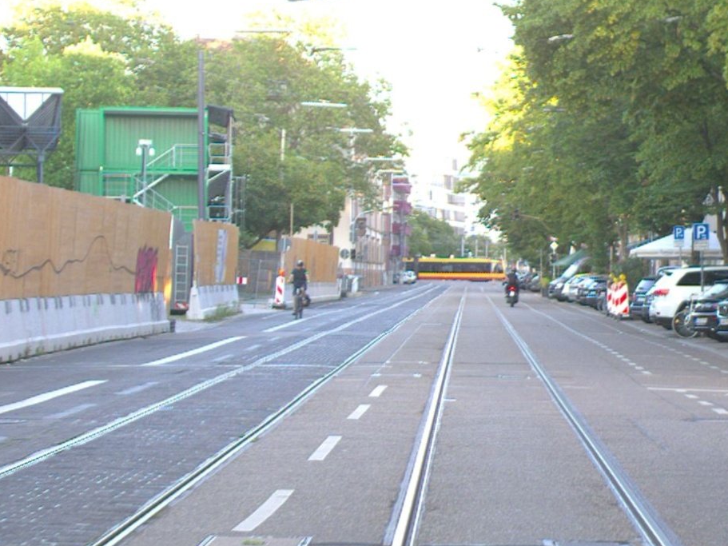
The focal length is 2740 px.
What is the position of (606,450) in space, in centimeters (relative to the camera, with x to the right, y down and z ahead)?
(194, 141, 2183)

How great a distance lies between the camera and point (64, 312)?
162 feet

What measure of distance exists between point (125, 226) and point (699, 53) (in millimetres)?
12813

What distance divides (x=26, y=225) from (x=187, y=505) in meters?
28.7

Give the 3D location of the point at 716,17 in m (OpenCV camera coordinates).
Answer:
(6.83, -4.91, 52.93)

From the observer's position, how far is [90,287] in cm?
5277

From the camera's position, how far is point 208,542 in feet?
47.3

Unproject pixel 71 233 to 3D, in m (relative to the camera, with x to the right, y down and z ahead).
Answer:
(-5.31, -0.70, 50.01)

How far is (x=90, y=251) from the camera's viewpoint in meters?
52.8

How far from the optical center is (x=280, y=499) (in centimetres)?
1707

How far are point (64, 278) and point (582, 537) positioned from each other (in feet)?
116

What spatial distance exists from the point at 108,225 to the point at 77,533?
4058cm

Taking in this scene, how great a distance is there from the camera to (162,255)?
64128 millimetres

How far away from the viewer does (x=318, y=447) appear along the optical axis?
71.5 feet

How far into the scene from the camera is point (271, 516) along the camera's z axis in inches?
627

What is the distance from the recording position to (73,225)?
5015cm
